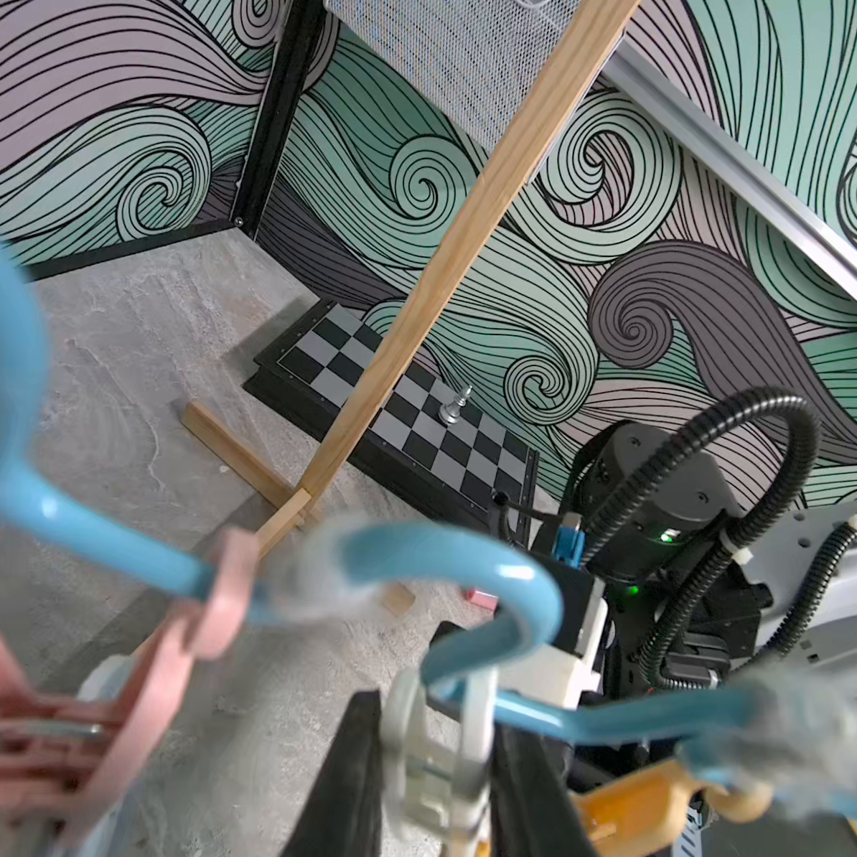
The white plastic clip at [736, 551] sits 22.0 cm from the gripper's fingertips.
